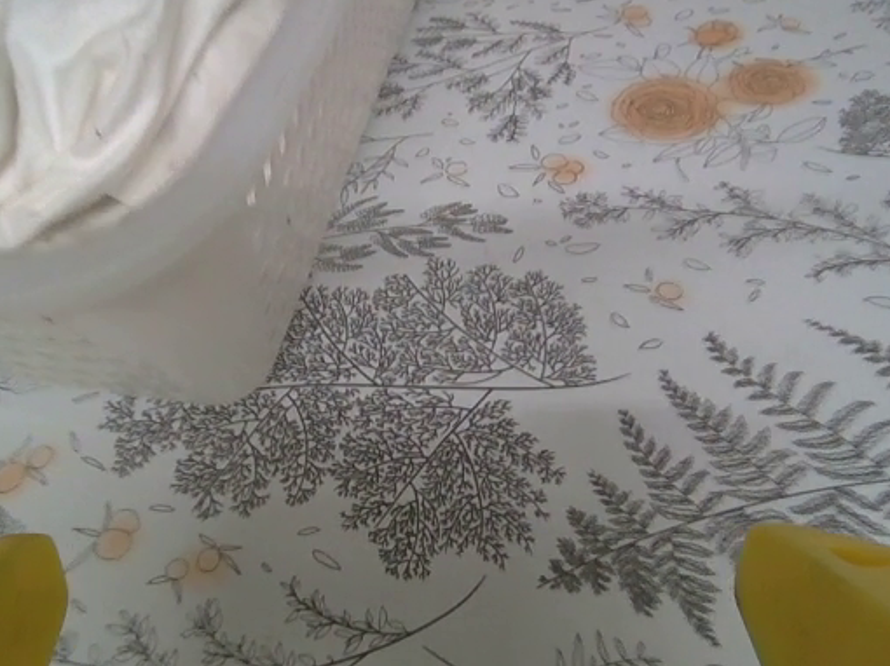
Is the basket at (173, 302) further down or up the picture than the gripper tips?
In the picture, the basket at (173, 302) appears further up.

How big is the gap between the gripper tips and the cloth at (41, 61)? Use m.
That's about 0.23 m.

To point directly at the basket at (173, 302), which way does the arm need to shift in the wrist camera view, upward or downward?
Shift up, then it points at the basket.

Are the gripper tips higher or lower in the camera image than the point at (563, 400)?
The gripper tips are lower in the camera image.

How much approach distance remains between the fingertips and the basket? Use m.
It's 0.05 m.

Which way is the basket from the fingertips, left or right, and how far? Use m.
Something like 0.04 m to the left.

